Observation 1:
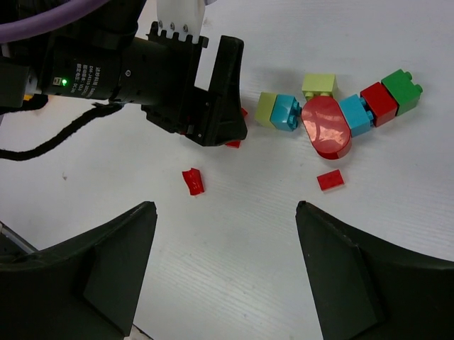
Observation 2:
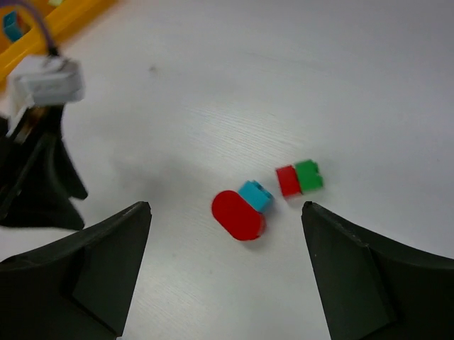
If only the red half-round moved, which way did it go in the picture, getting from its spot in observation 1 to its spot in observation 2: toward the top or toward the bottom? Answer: toward the bottom
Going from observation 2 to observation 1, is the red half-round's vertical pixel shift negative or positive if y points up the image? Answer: positive
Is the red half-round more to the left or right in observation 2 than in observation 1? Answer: left
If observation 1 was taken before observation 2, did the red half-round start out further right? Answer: yes
